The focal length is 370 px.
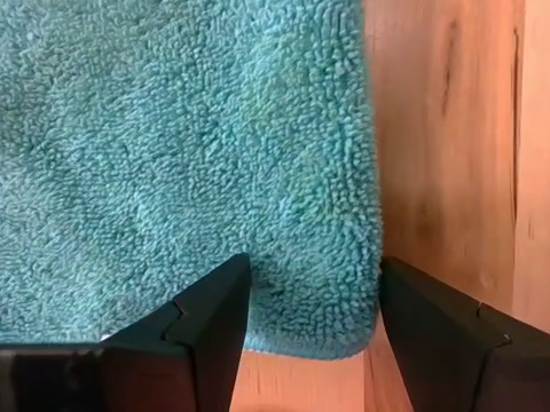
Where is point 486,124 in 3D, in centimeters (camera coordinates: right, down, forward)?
(5.9, -2.3, 10.1)

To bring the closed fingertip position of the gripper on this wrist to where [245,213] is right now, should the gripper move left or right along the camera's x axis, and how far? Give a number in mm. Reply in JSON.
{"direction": "left", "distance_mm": 22}

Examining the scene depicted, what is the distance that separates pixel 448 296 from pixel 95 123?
0.108m

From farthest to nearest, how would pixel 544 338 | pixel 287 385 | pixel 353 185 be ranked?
pixel 287 385 → pixel 353 185 → pixel 544 338

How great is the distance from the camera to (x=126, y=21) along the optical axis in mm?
107

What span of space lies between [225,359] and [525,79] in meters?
0.105

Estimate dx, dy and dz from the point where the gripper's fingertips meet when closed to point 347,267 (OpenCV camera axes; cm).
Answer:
(0.6, -0.3, -0.9)

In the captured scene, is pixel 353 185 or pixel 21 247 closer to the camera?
pixel 353 185

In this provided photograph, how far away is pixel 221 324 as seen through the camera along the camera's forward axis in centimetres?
7.4

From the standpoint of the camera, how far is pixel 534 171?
3.96 inches

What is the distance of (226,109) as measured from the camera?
10.5 centimetres

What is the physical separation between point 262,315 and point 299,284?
0.016m

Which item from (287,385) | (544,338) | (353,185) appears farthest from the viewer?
(287,385)

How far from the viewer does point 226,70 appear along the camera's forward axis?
0.338ft

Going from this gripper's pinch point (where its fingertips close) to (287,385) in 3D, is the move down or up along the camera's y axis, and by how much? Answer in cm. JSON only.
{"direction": "down", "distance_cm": 3.9}

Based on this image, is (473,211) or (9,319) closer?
(473,211)

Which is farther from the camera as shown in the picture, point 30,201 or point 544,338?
point 30,201

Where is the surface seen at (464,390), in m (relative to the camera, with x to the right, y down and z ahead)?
(0.033, 0.032, 0.063)

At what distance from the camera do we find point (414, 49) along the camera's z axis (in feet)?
0.331

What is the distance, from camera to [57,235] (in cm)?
12.1

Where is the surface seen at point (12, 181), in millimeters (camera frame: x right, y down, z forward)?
(-85, -8, 121)

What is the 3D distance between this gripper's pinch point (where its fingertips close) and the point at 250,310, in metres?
0.024

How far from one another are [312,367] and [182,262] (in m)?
0.053

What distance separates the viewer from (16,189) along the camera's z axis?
0.121 m

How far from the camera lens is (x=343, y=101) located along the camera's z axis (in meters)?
0.094

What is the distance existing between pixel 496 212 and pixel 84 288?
0.130m
